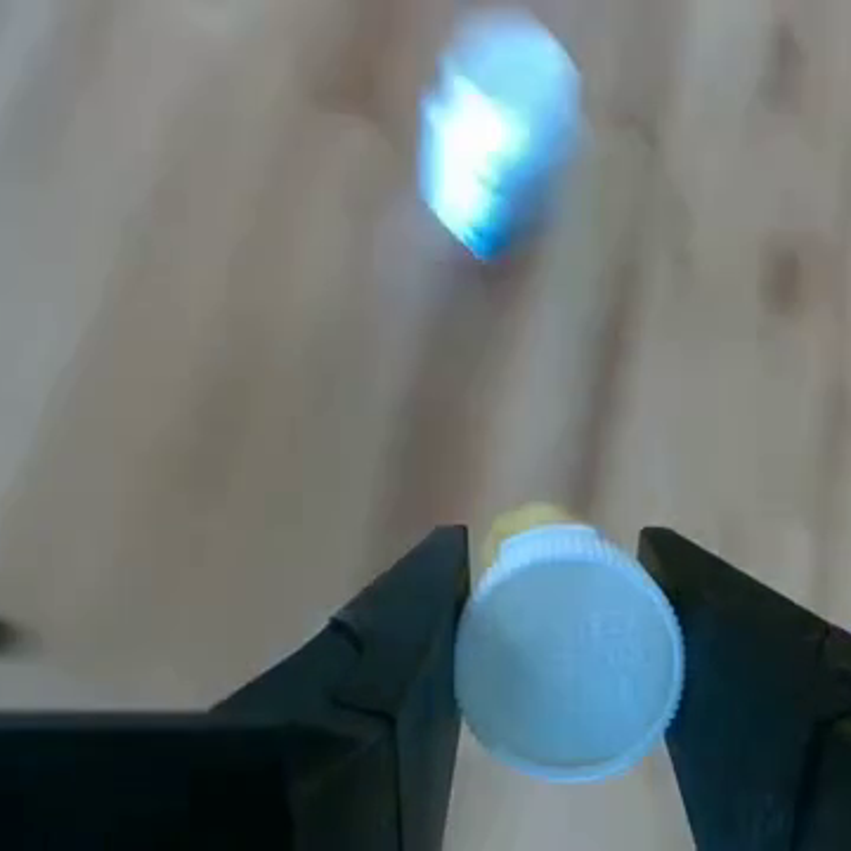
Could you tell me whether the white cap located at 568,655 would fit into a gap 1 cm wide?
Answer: Nope
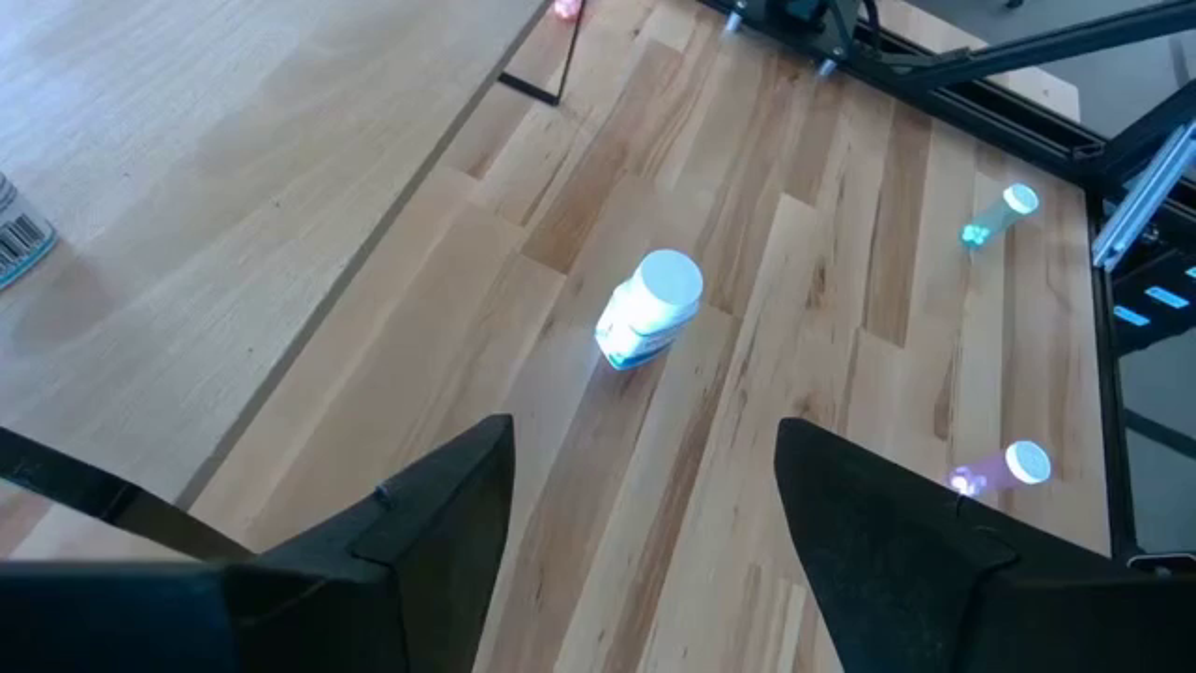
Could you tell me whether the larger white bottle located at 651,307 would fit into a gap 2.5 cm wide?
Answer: Nope
